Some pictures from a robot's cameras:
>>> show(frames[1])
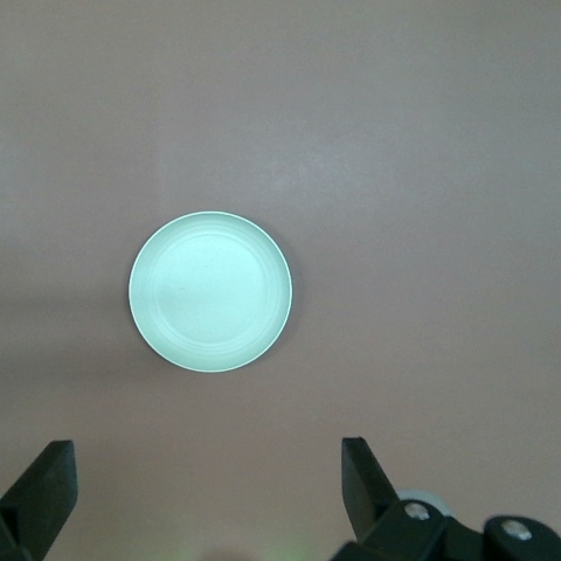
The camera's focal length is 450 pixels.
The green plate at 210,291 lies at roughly 0.64 m from the camera.
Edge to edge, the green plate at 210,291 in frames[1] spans 0.23 m.
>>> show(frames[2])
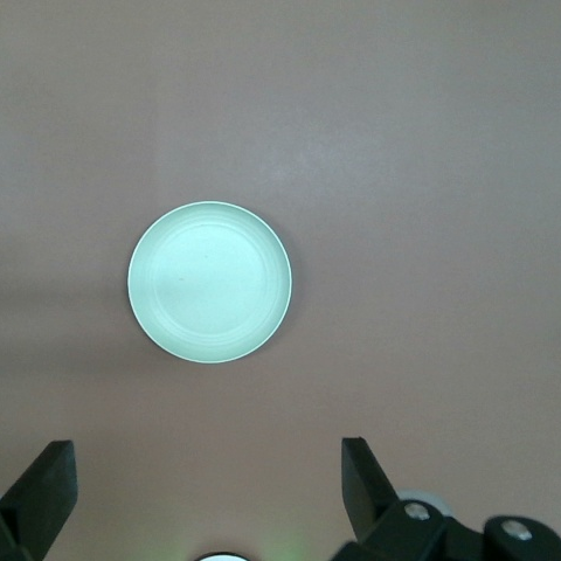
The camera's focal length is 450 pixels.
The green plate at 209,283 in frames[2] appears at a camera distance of 0.64 m.
